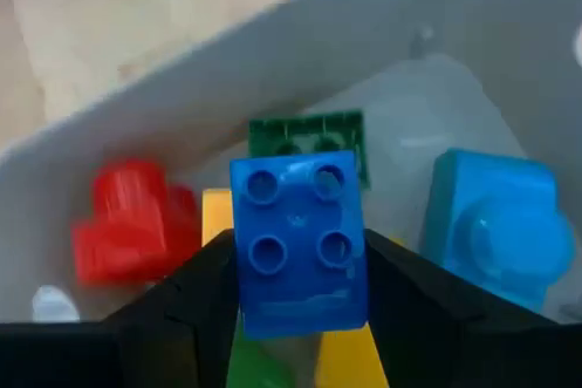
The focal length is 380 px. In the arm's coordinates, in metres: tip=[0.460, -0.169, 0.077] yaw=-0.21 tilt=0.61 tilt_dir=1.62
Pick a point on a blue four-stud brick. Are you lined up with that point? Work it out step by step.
Blue four-stud brick: pixel (300, 242)
Going straight down, the gripper lands at: (295, 243)
Gap right in the picture ≈ 0.002 m
Gap up in the picture ≈ -0.001 m
Picture right, in the arm's axes = (cos(yaw), sin(yaw)) = (cos(-0.21), sin(-0.21)) = (0.978, -0.208)
Picture up, in the arm's axes = (-sin(yaw), cos(yaw)) = (0.208, 0.978)
Move = gap right · picture right + gap up · picture up = 0.002 · (0.978, -0.208) + (-0.001) · (0.208, 0.978) = (0.002, -0.001) m
Goal = tip + move = (0.460, -0.169) + (0.002, -0.001) = (0.462, -0.170) m
Length of the move = √(0.002² + (-0.001)²) = 0.002 m
Lined up (within 0.02 m)? 0.002 < 0.02, so yes
